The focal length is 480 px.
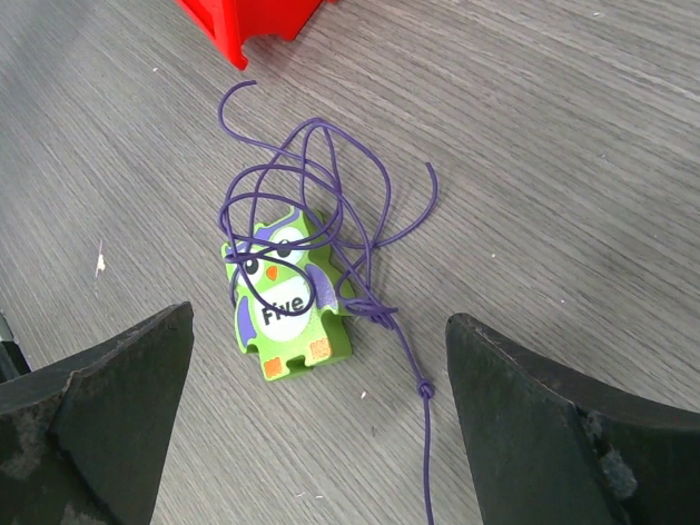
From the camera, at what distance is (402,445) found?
7.60 inches

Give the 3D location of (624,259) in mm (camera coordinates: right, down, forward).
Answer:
(93, -1, 167)

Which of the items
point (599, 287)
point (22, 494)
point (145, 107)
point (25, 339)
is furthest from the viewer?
point (25, 339)

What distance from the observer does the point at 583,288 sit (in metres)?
0.171

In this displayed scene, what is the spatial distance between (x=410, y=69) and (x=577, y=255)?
4.19 inches

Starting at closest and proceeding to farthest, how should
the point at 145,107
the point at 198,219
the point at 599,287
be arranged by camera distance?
the point at 599,287 < the point at 198,219 < the point at 145,107

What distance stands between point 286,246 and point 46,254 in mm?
227

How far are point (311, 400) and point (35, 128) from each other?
1.028 ft

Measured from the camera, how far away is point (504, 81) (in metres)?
0.194

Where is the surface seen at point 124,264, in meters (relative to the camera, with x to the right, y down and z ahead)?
(-0.138, 0.001, 0.287)

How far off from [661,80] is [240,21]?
0.541 feet

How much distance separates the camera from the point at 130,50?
12.26 inches

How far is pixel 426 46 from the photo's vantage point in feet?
0.694

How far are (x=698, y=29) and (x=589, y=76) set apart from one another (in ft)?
0.110

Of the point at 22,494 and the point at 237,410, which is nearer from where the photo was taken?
the point at 22,494

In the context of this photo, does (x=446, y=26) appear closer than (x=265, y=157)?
Yes

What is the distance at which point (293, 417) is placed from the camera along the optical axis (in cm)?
21.8

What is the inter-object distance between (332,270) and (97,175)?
20.0 cm

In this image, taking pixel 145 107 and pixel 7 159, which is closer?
pixel 145 107

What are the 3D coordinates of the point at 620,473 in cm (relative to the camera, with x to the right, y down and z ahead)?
(3.5, 2.8, 6.4)

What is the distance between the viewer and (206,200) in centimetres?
26.1

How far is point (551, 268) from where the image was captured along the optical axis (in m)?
0.177

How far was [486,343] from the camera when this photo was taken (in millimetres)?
116
